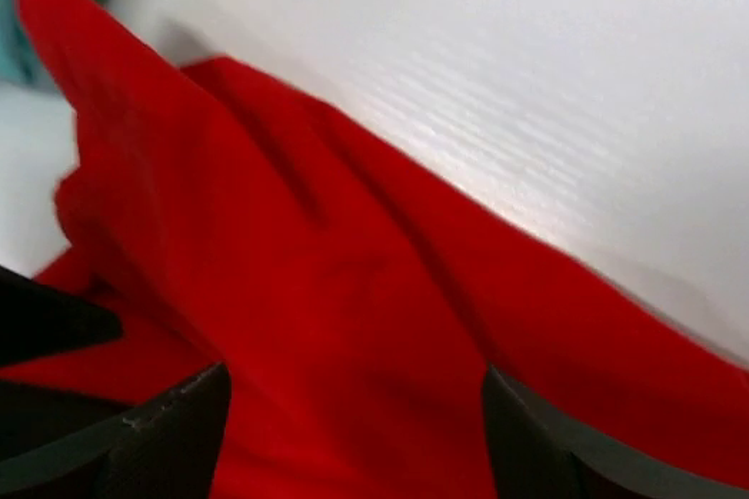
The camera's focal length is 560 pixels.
left shift needed to align gripper with the red cloth at x=250, y=229?
Yes
What's the remaining forward stroke to the red cloth at x=250, y=229 in millimetres? A rough figure will do.
65mm
